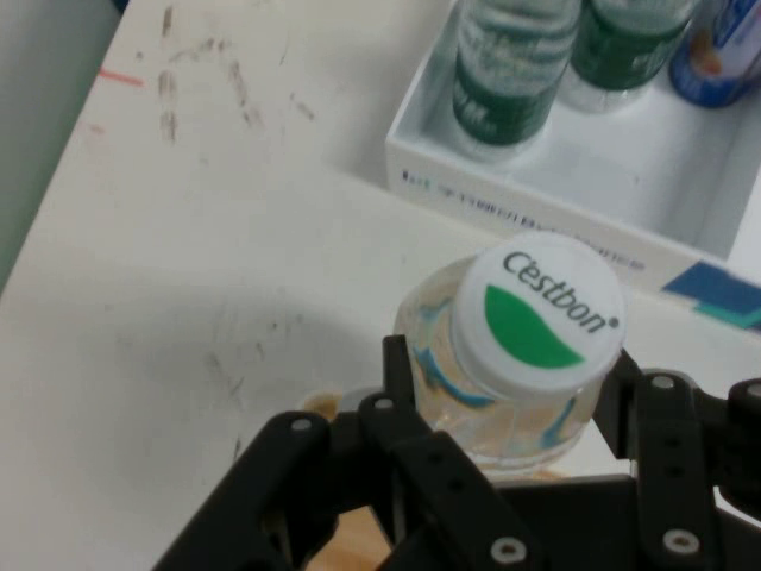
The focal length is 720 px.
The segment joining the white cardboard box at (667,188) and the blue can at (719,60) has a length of 8.0 cm.
